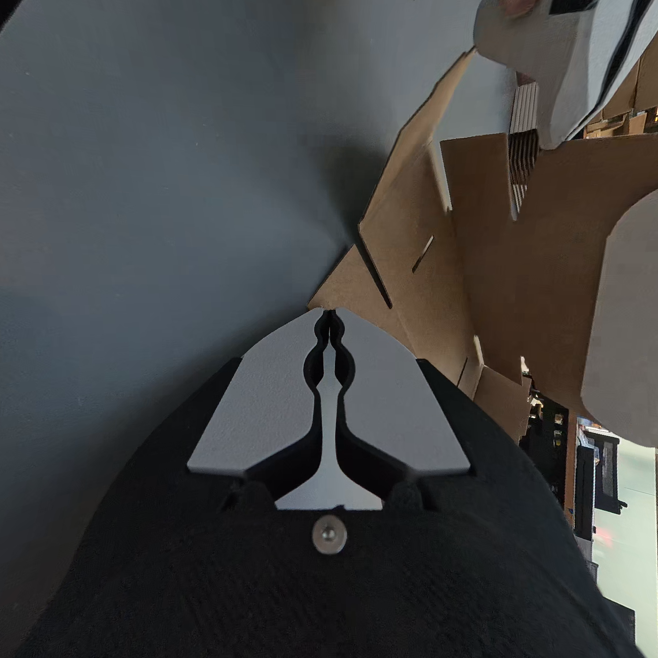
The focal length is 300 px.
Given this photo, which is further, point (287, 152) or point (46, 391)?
point (287, 152)

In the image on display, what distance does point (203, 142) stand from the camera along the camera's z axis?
10.1 cm

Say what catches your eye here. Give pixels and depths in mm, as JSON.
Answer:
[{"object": "box blank", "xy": [415, 281], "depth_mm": 210}]

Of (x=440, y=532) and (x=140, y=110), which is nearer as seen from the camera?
(x=440, y=532)

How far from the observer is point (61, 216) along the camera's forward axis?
0.074 metres

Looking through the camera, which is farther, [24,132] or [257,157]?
[257,157]

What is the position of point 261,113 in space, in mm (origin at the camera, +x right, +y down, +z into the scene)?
(-27, -86, 118)

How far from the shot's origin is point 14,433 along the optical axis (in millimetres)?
69

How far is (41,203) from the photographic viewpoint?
0.072 meters

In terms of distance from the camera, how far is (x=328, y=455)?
157 millimetres

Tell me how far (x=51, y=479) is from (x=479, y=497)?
10.1cm

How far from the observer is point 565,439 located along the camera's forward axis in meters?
1.465

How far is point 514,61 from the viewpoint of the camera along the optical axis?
0.432ft

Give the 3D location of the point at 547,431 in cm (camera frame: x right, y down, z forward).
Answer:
(110.7, 52.2, 150.0)

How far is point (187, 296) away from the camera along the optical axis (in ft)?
0.324

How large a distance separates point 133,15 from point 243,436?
12.2cm

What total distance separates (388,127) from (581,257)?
5.55 inches

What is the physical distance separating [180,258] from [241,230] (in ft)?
0.088
